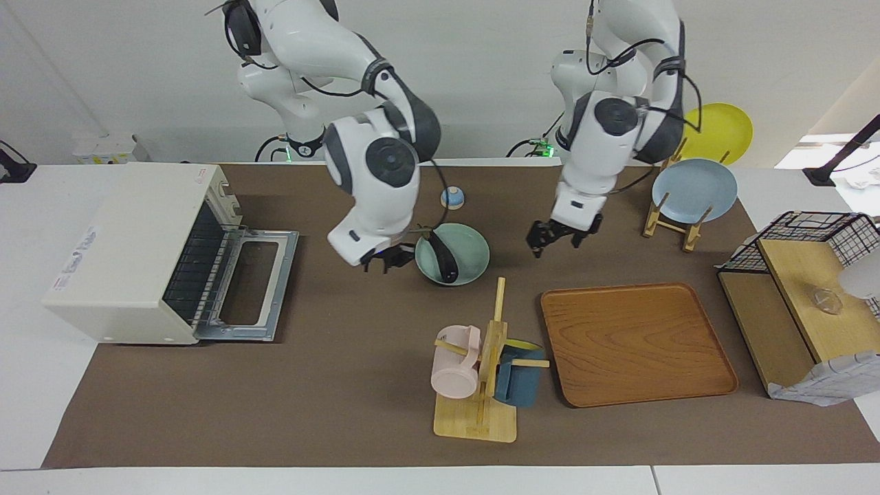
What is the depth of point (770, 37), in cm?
161.8
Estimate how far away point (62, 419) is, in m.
0.815
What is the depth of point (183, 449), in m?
0.793
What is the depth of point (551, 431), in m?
0.824
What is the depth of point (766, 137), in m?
2.023
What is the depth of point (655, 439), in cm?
81.4
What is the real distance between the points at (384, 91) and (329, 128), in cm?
12.6
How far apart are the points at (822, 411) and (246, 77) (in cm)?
149.2
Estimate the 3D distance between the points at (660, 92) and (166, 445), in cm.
108.9
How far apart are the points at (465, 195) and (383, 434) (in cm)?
63.8
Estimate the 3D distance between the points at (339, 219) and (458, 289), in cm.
37.5
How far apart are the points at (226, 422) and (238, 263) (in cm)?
35.6
